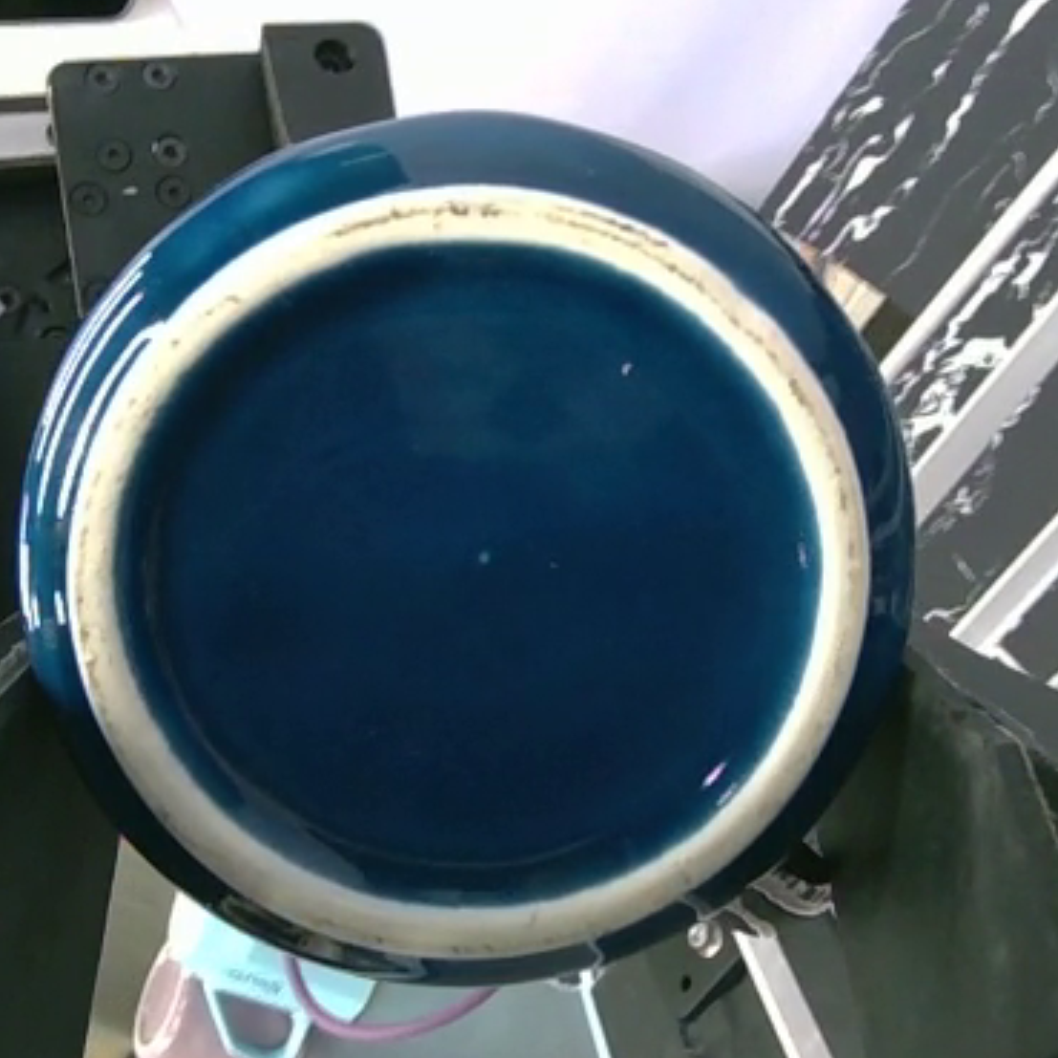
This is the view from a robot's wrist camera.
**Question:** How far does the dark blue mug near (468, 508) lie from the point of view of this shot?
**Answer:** around 3.9 in

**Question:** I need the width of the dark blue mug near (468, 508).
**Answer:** around 3.1 in

